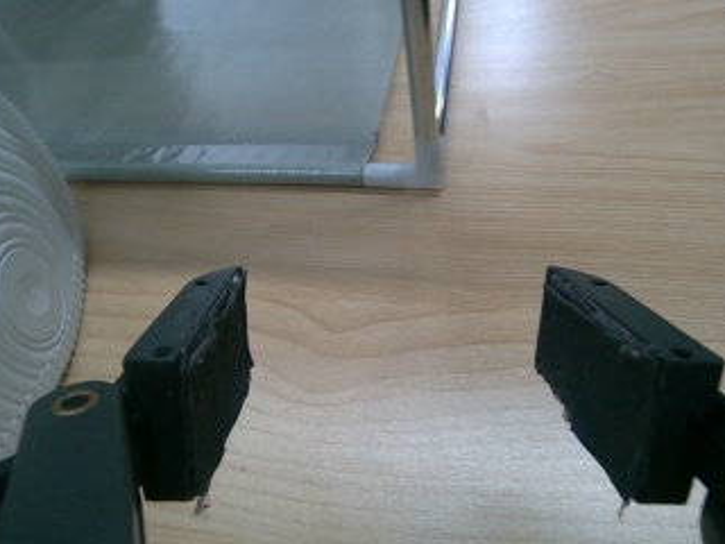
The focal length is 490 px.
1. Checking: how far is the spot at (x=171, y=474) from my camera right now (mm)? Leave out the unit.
69
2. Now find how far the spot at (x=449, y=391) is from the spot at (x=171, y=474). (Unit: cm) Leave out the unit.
11.4
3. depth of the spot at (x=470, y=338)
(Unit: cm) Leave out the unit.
17.8
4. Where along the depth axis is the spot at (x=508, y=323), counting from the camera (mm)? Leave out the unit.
180
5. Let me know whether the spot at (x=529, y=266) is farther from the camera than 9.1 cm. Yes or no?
yes
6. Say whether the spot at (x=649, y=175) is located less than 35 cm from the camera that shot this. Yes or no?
yes
